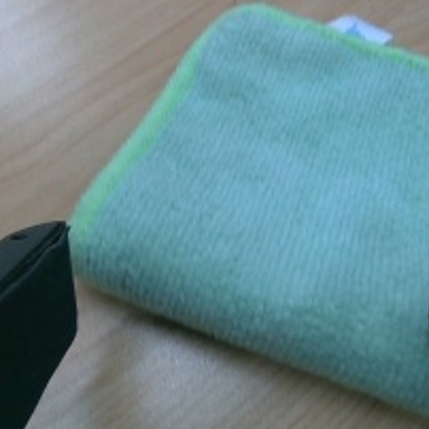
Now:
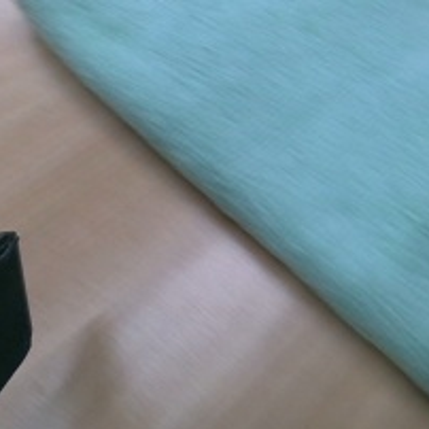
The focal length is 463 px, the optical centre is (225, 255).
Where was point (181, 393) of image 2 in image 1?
out of view
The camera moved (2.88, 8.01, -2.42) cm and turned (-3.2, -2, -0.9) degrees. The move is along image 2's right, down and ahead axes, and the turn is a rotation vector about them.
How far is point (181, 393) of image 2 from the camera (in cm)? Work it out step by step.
Match in image 1: out of view, so can't triangulate
Estimated depth ≈ 11.3 cm
